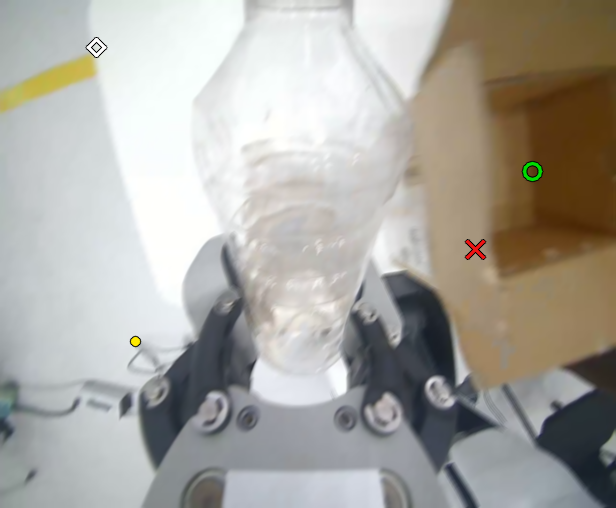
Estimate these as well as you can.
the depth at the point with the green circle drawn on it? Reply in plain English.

0.398 m.

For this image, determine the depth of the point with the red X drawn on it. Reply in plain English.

0.185 m or so.

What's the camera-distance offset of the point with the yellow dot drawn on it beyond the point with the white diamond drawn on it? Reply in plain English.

The point with the yellow dot drawn on it is farther by 0.803 m.

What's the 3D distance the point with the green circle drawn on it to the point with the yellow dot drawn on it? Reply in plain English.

~1.602 m

